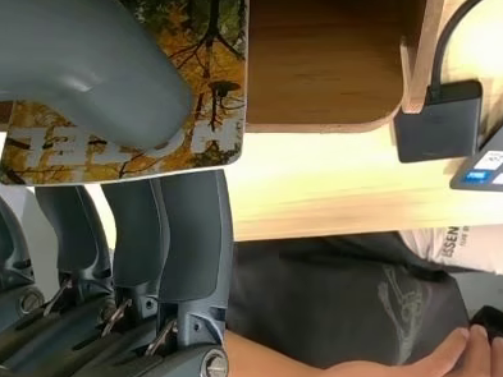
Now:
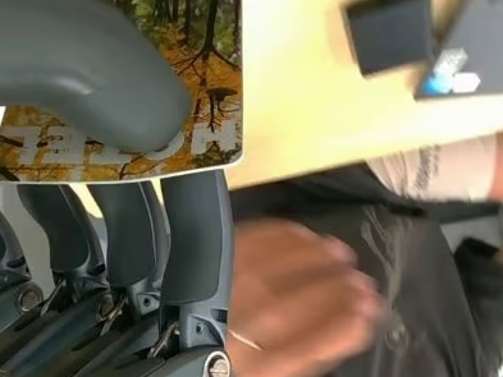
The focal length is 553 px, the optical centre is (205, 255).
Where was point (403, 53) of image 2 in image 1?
[445, 147]
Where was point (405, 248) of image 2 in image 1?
[421, 314]
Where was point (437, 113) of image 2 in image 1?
[472, 199]
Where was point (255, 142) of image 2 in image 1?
[282, 202]
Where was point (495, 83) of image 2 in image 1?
out of view
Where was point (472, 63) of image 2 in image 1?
out of view
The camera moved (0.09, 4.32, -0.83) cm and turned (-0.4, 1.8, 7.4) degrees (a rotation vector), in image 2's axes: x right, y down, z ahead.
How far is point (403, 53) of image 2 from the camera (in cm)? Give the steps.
In image 1: (445, 147)
Lens distortion: small
With the camera's turn undone = (445, 147) rotated by (0.4, -1.8, -7.4) degrees = (409, 116)
Disparity in y = 116 - 53 = 63 px
Pixels from centre = 116 - 255 = -139 px
Depth = (focal length * move down - pixels from centre * move ahead) / disparity = (553 * 4.32 - (-139) * (-0.83)) / 63 = (2388.96 - 115.37) / 63 = 2273.59 / 63 = 36.1 cm
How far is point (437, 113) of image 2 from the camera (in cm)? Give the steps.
In image 1: (472, 199)
Lens distortion: small
With the camera's turn undone = (472, 199) rotated by (0.4, -1.8, -7.4) degrees = (442, 164)
Disparity in y = 164 - 113 = 51 px
Pixels from centre = 164 - 255 = -91 px
Depth = (focal length * move down - pixels from centre * move ahead) / disparity = (553 * 4.32 - (-91) * (-0.83)) / 51 = (2388.96 - 75.53) / 51 = 2313.43 / 51 = 45.4 cm
